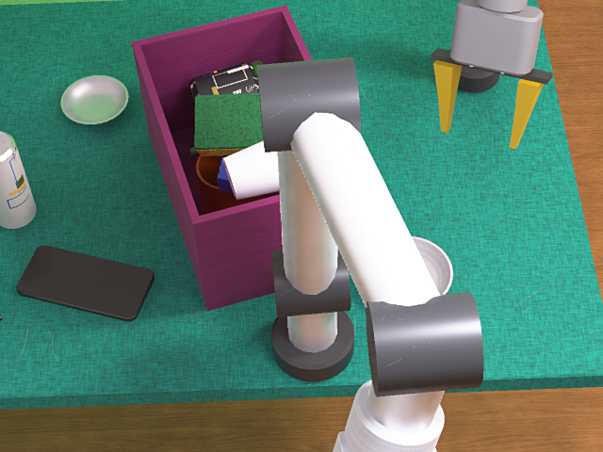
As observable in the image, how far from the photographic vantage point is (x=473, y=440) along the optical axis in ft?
6.75

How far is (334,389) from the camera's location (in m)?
1.38

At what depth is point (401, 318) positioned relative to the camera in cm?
88.8

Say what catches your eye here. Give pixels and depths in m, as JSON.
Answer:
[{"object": "bowl", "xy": [94, 100], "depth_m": 1.651}]

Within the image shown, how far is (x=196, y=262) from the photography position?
1.40 metres

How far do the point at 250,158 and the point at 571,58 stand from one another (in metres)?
1.43

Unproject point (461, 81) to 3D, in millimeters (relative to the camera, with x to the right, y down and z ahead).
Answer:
(216, -196, 1630)

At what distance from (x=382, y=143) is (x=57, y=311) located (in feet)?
1.56

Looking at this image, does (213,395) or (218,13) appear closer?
(213,395)

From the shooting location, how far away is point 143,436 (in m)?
2.08

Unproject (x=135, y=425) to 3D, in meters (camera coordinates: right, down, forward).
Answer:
(-0.289, 0.347, 2.095)

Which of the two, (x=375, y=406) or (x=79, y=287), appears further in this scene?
(x=79, y=287)

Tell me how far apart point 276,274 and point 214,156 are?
29.1 cm

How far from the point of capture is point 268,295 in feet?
4.76

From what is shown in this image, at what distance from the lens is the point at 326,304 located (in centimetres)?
127.0

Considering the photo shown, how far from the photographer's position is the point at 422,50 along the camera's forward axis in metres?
1.70

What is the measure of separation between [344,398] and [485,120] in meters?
0.69

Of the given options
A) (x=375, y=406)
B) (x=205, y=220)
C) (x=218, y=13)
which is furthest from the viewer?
(x=218, y=13)
